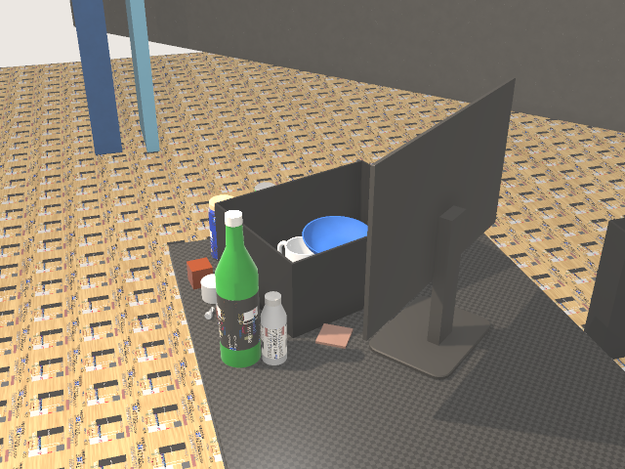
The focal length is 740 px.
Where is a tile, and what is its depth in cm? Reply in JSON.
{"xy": [334, 335], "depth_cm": 145.1}
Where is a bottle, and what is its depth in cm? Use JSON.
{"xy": [237, 298], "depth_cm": 129.9}
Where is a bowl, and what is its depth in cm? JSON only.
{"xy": [332, 233], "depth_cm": 160.6}
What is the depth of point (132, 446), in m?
2.24
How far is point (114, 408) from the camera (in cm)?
238.2
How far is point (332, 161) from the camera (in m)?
4.08
